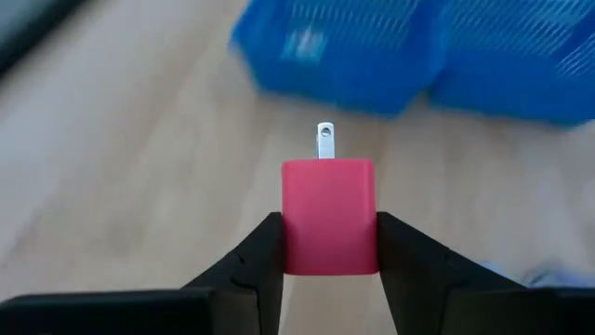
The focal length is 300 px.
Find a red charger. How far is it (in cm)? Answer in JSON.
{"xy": [329, 199], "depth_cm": 9.9}
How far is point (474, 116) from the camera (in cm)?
25.8
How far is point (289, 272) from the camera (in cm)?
9.6
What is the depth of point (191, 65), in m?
0.29
